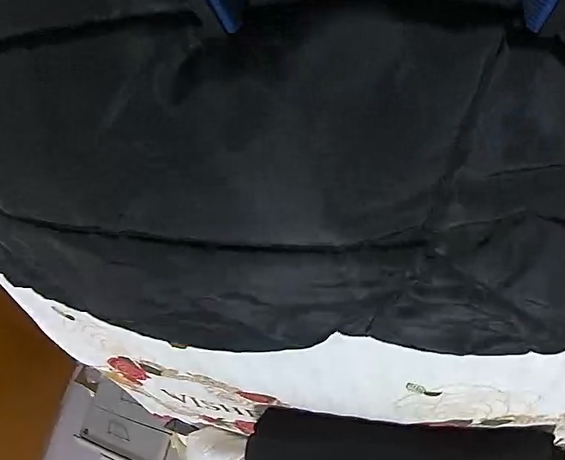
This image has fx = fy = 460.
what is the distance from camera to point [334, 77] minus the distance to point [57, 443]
-183.5 cm
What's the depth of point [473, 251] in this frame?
15.4 cm
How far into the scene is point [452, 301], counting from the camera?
17.9 cm
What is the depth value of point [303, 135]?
12.4 cm
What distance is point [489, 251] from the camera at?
15.2 cm
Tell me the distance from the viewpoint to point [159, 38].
11.9 cm
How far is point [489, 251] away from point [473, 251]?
0.6 cm
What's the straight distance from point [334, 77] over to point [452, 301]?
11.1 cm
